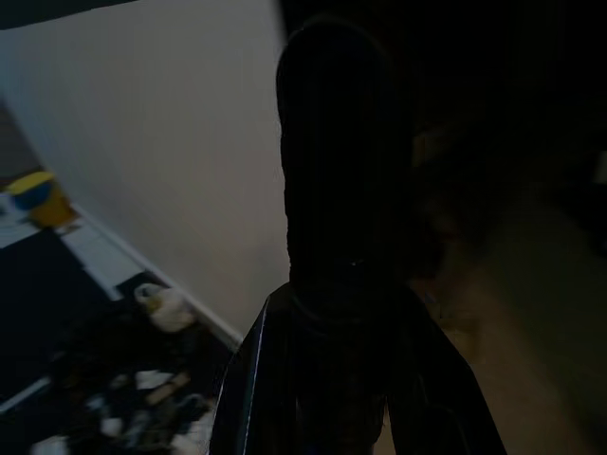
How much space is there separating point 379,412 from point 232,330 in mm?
1124

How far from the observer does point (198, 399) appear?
1.064 meters

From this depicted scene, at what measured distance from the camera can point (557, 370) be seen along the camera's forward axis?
0.960 metres

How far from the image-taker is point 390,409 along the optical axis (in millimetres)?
76

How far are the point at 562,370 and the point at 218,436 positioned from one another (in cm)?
116.8

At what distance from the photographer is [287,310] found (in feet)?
0.264

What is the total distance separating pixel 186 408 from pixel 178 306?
0.334 meters

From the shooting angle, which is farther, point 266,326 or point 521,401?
point 521,401

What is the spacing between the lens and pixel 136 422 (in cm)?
103.6

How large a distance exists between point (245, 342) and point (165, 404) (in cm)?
115.5

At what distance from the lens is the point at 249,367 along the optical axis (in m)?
0.070

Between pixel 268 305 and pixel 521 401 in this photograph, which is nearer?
pixel 268 305

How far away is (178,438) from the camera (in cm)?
97.9

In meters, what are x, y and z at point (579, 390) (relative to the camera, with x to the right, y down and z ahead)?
(0.671, 0.400, 0.919)

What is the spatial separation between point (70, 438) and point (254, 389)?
1252mm

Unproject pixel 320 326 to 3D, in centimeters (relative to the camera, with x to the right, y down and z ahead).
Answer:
(0.4, 2.0, 7.6)

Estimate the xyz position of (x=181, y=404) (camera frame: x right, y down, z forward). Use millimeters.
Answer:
(-332, 500, 1061)

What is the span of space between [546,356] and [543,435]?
202 mm

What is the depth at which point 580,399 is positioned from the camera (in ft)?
2.965

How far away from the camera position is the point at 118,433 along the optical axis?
3.343ft
